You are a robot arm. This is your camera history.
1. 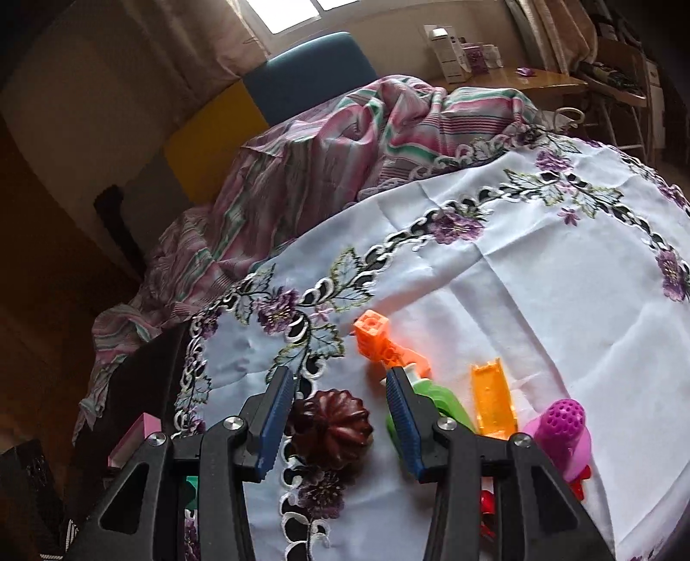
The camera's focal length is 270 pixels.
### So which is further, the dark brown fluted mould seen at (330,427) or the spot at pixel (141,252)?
the spot at pixel (141,252)

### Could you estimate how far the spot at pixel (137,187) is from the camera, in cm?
75.9 cm

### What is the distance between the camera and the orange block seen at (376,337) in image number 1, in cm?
19.5 cm

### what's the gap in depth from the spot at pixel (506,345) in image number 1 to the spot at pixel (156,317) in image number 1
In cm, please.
47.8 cm

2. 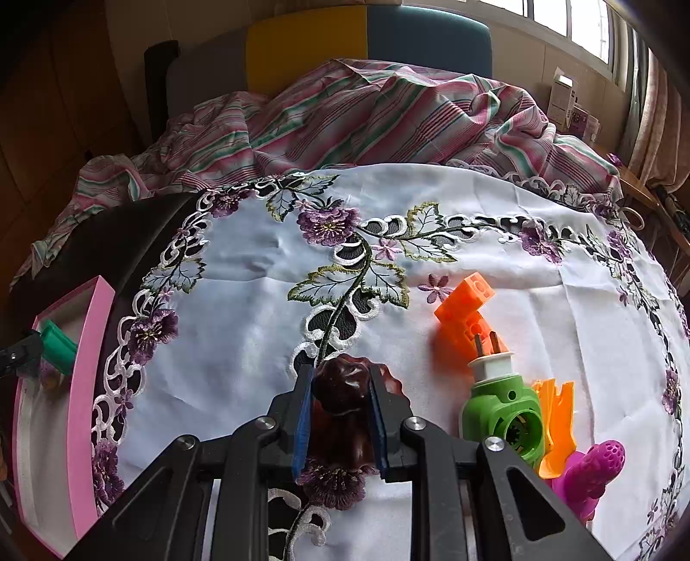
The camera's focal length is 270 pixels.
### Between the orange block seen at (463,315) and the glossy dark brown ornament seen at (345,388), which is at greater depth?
the orange block

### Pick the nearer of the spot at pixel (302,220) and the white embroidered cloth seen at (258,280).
the white embroidered cloth seen at (258,280)

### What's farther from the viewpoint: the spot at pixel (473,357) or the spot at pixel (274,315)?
the spot at pixel (274,315)

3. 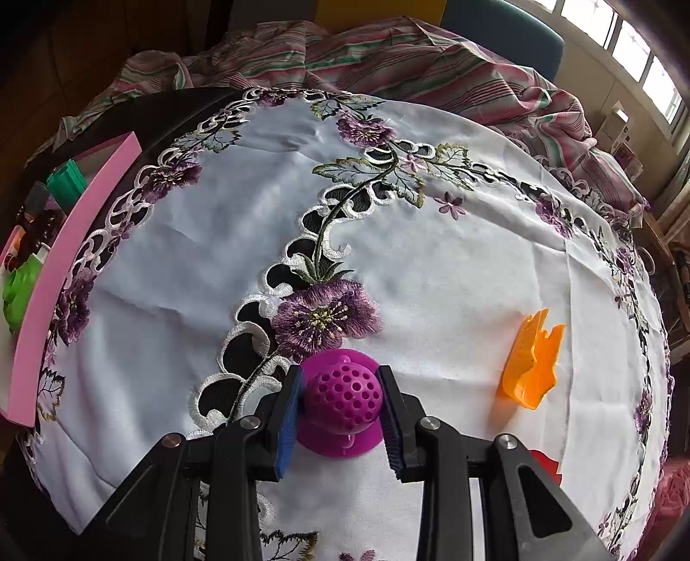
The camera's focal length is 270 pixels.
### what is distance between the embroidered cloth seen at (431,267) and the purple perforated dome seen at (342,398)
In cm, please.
11.4 cm

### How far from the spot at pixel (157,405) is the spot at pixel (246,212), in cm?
14.1 cm

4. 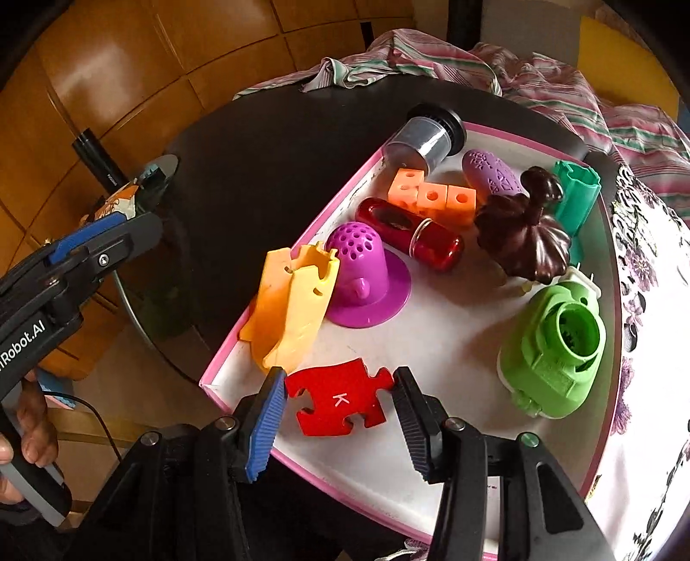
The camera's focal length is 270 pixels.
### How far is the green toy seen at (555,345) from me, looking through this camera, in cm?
7.9 cm

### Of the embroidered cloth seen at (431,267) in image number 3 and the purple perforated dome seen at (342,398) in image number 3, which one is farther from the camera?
the embroidered cloth

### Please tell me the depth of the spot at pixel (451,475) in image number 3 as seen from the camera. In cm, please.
5.5 cm

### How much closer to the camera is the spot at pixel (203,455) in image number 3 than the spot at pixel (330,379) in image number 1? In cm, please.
17.1 cm

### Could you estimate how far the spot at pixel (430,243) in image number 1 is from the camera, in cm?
27.5 cm

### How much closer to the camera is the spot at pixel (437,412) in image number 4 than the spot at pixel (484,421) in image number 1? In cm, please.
5.3 cm

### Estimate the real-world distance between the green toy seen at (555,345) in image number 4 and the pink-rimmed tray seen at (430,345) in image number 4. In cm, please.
6.7 cm

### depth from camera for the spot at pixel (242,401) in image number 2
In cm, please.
16.0 cm

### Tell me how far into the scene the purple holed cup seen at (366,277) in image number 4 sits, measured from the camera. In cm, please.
13.0 cm

